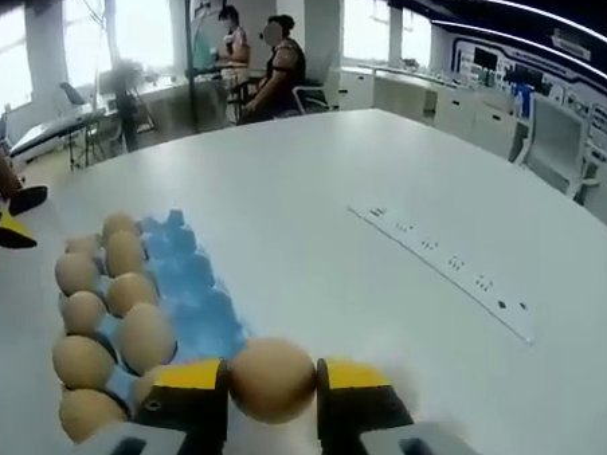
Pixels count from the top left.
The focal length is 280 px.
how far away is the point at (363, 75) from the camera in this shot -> Around 280.5 centimetres
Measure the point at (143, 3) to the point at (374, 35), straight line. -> Around 417.4 centimetres
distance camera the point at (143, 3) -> Around 258.8 centimetres
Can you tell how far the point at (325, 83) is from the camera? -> Around 204.6 centimetres
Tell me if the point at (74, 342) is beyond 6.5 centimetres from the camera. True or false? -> True
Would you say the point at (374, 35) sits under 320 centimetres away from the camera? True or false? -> False
